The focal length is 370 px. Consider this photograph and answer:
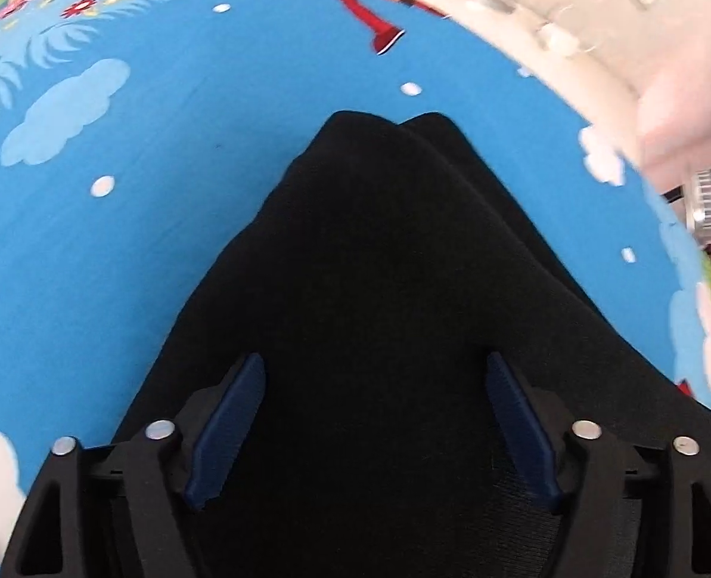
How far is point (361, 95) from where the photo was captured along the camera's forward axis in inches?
8.14

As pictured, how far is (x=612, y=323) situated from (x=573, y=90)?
1.199 feet

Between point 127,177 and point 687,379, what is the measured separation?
407 millimetres

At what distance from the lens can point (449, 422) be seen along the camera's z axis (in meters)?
0.119

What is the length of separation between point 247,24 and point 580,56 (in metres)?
0.570

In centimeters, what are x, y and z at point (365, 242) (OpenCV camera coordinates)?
(0.4, -1.8, 13.9)

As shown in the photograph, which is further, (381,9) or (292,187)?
(381,9)

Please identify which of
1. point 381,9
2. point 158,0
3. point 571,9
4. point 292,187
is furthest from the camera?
point 571,9

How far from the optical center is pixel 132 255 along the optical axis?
0.457 ft

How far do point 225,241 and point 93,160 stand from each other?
0.307 ft

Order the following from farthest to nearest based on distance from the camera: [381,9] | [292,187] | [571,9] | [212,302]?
[571,9] > [381,9] > [292,187] > [212,302]

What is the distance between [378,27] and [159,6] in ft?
0.619

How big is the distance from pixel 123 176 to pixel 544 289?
0.206 metres

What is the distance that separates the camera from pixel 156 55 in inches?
7.14

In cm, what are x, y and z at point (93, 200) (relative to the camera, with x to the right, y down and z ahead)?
(-12.8, -4.0, 14.1)

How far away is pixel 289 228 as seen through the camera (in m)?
0.137

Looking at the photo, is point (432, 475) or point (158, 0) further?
point (158, 0)

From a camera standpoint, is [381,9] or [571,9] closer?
[381,9]

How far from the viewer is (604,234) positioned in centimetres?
22.4

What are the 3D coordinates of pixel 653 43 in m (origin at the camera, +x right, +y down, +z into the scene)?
(0.536, -0.439, 0.382)

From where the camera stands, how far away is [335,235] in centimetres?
13.8

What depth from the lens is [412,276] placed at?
0.451 ft

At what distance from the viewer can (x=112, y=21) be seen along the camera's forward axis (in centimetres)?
18.5
